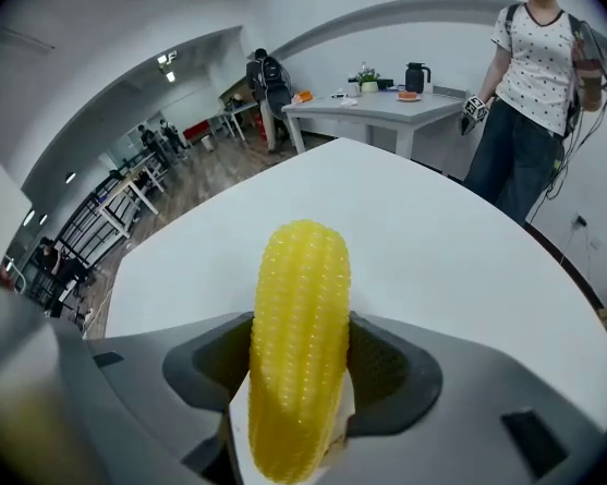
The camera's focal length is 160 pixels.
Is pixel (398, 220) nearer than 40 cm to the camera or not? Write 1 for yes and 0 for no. 1
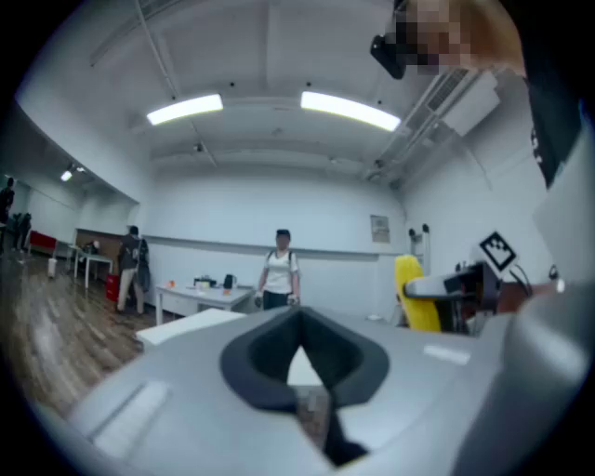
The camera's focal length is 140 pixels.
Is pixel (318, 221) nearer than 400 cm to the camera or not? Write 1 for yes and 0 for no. 1
